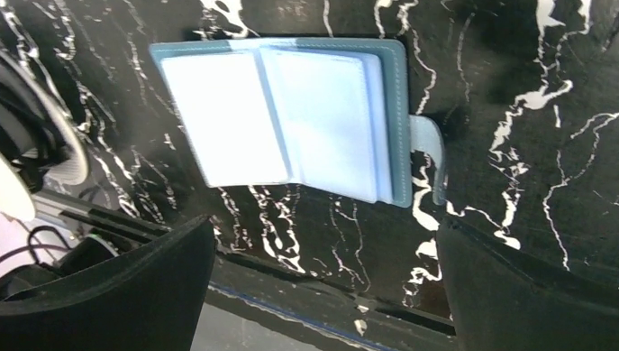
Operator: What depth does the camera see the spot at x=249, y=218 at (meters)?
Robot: 0.349 m
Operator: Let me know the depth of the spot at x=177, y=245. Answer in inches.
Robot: 4.5 in
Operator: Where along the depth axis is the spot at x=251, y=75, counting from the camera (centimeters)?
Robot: 22.3 cm
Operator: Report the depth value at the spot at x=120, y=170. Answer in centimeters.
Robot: 40.8 cm
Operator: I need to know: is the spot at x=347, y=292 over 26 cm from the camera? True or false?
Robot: True
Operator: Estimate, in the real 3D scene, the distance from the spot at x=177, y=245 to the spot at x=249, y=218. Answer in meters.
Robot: 0.236 m
